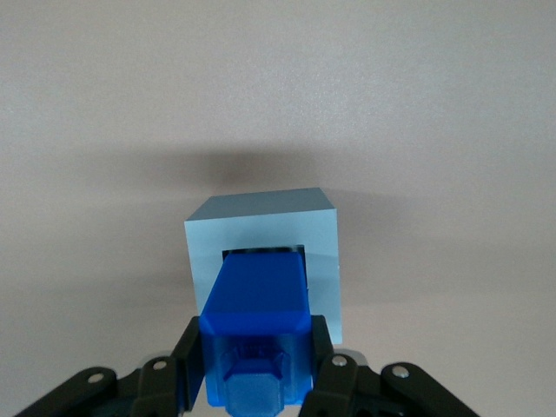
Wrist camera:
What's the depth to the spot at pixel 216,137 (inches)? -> 10.4 in
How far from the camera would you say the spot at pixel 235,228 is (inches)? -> 7.9 in
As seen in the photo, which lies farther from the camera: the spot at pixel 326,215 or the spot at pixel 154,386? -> The spot at pixel 326,215
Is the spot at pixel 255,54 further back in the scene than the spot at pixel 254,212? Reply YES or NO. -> YES
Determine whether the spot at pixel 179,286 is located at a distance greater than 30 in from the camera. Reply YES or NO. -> NO
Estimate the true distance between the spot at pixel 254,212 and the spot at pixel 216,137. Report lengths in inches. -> 3.5 in
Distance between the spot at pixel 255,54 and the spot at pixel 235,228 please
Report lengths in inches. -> 5.5 in
